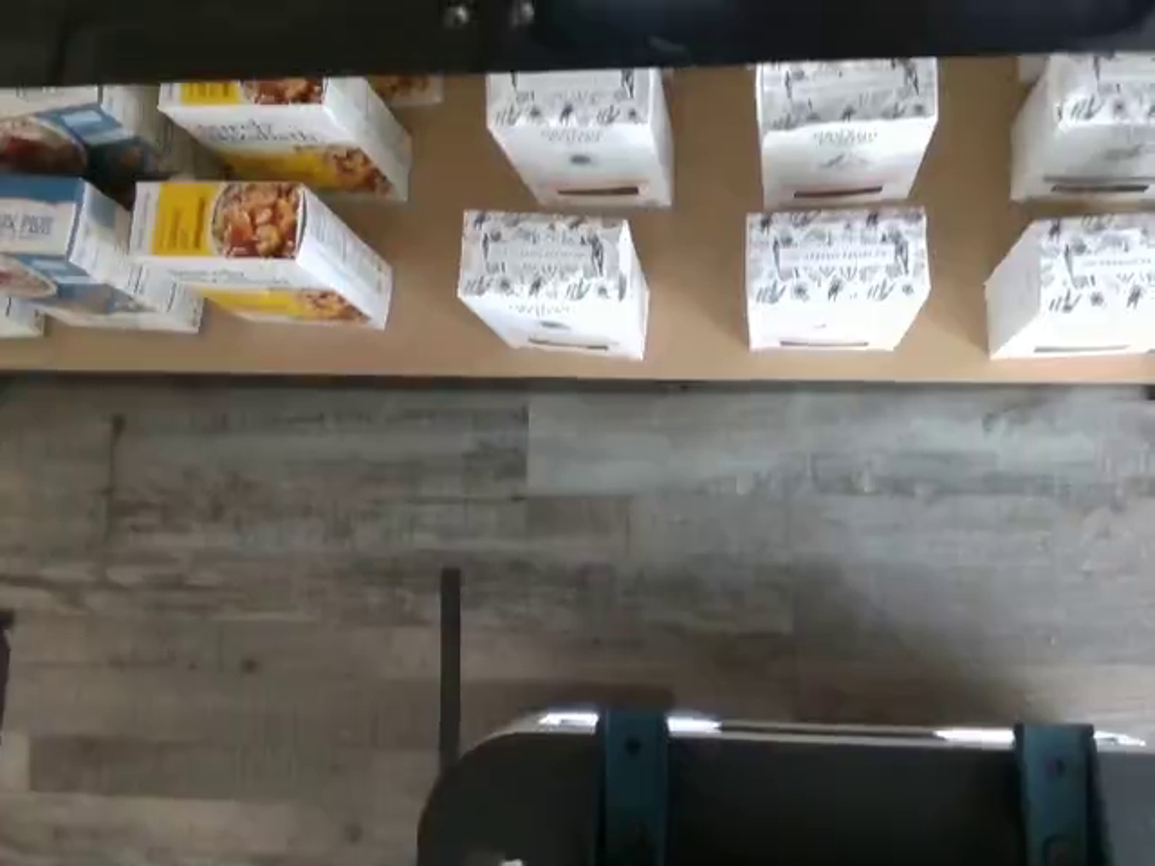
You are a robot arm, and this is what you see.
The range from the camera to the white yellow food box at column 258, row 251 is 79.6 cm.
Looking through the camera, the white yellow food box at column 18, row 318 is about 99.1 cm away.
